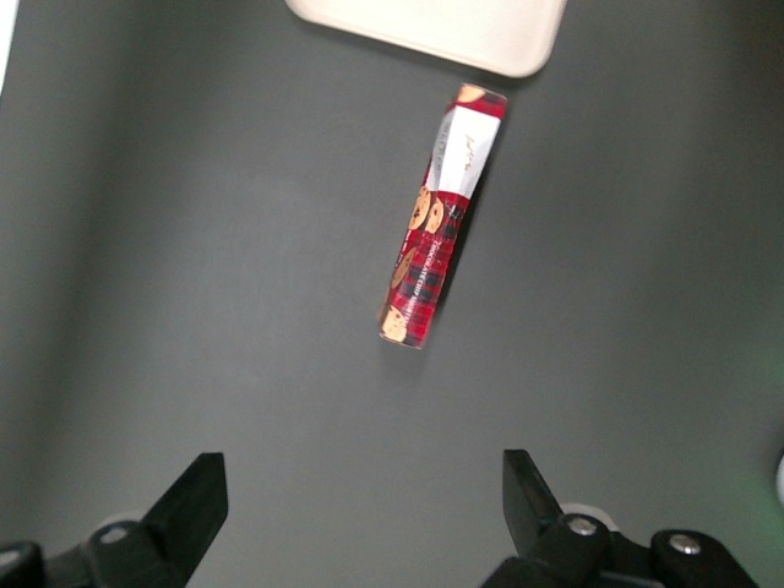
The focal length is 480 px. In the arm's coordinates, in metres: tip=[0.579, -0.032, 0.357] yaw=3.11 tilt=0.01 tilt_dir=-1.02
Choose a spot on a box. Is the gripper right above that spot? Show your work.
Box: at (441, 213)
Going straight down, the gripper lands at: (383, 308)
Offset right in the picture: about 0.052 m
Offset up in the picture: about 0.087 m
Picture right, in the arm's axes = (cos(yaw), sin(yaw)) = (cos(3.11), sin(3.11)) = (-1.000, 0.032)
Picture up, in the arm's axes = (-sin(yaw), cos(yaw)) = (-0.032, -1.000)
Move = offset right * picture right + offset up * picture up = 0.052 * (-1.000, 0.032) + 0.087 * (-0.032, -1.000) = (-0.055, -0.085) m
Goal = tip + move = (0.579, -0.032) + (-0.055, -0.085) = (0.524, -0.117) m
Distance to move = sqrt((-0.055)^2 + (-0.085)^2) = 0.101 m
Lined up (within 0.02 m)? 0.101 >= 0.02, so no
